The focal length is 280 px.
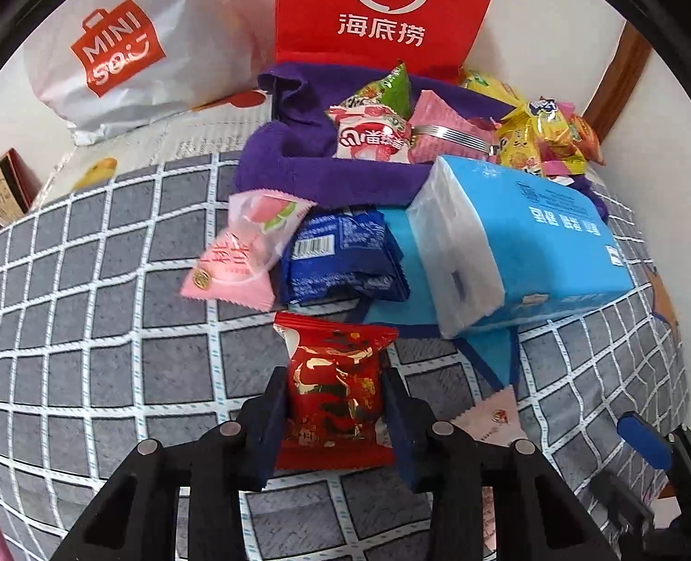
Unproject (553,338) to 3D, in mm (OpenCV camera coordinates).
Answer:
(142, 36, 151)

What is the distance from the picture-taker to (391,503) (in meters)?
0.09

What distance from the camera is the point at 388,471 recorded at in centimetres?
10.3

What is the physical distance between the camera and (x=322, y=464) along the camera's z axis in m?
0.10

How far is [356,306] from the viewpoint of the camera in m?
0.14

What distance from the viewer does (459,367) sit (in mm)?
134

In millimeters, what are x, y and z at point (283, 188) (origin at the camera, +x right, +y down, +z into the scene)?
(-33, -49, 143)

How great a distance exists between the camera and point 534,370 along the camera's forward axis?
138mm

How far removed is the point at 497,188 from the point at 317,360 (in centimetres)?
11.5

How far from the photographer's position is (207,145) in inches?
7.82

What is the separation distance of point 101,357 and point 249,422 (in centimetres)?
10.4

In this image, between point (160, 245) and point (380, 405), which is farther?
point (160, 245)

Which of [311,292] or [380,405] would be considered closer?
[380,405]

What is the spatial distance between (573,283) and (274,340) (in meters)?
0.15

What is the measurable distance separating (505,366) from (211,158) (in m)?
0.23

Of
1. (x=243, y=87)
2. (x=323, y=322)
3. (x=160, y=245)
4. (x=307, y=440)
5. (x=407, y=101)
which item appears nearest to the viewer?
(x=307, y=440)

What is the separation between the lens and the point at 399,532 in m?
0.09

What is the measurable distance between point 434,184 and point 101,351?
201 millimetres

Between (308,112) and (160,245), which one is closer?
(160,245)

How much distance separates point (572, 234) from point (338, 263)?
132 mm

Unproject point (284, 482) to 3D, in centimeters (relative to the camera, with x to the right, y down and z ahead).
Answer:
(-2.5, 8.4, 9.5)

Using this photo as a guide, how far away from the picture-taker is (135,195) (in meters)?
0.15

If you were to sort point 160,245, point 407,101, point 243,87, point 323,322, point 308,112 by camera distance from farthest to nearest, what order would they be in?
point 243,87
point 308,112
point 407,101
point 160,245
point 323,322
